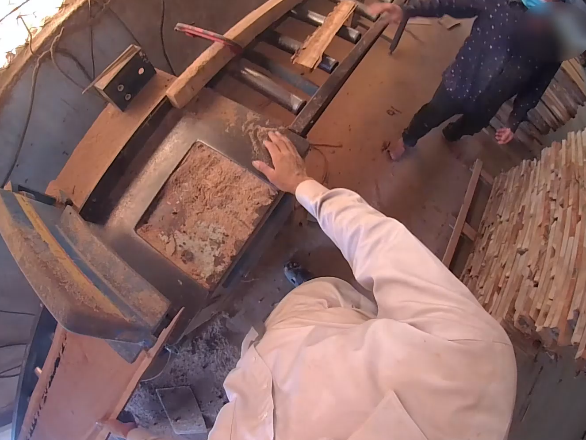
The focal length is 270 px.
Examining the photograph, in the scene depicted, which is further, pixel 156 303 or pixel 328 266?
pixel 328 266

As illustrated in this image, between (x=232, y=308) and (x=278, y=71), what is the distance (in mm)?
1257

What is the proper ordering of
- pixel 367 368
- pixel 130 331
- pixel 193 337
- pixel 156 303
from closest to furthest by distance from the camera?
pixel 367 368
pixel 130 331
pixel 156 303
pixel 193 337

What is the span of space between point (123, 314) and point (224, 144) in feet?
1.62

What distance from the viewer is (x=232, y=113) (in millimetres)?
718

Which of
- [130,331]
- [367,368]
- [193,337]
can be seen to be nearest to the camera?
[367,368]

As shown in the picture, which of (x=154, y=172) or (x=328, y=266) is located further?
(x=328, y=266)

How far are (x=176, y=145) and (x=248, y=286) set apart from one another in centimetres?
98.9

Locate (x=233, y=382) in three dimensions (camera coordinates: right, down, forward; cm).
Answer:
(-9.9, 29.2, 41.4)

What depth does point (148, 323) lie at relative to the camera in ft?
1.51

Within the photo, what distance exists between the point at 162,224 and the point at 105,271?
0.23m

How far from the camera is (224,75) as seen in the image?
2.631 ft

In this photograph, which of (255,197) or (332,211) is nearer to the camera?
(332,211)

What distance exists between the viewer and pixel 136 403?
135.2 cm

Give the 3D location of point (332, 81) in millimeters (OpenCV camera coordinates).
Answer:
(136, -433, 773)

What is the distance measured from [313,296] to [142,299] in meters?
0.37

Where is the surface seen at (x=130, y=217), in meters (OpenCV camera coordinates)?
(-0.441, -0.008, 0.643)

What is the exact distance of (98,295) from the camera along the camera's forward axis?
0.40m

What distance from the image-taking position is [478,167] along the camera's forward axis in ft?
5.37

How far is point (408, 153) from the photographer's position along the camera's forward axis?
5.713 ft

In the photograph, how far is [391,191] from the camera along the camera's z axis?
1697 millimetres

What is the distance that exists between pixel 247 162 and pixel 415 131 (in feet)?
4.25

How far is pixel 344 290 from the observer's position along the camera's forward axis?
61.5 centimetres
